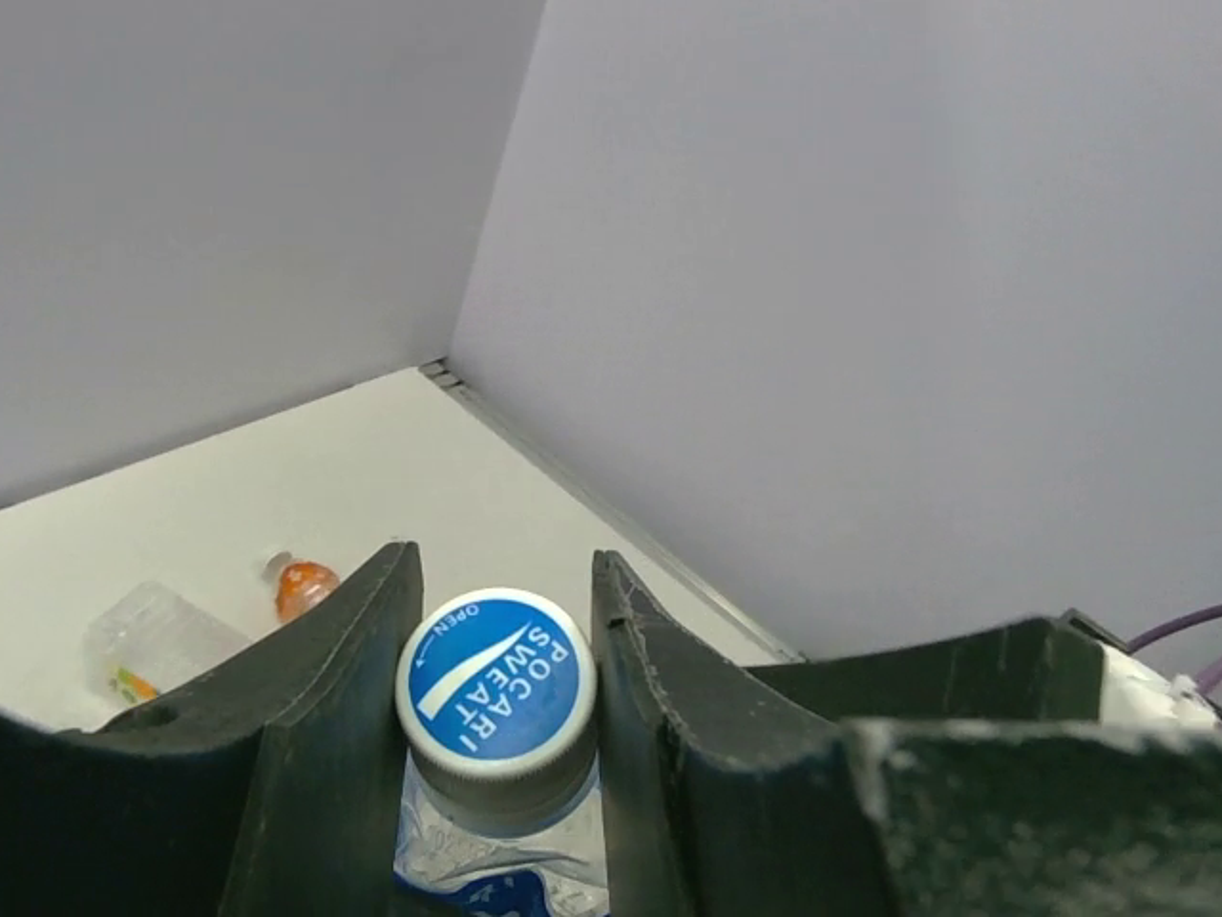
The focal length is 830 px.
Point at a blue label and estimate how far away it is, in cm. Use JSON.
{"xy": [495, 654], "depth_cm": 11.7}
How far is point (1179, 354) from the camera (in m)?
0.686
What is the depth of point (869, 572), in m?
0.929
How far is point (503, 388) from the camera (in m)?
1.204
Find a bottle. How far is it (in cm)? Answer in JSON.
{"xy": [524, 696], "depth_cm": 11.2}
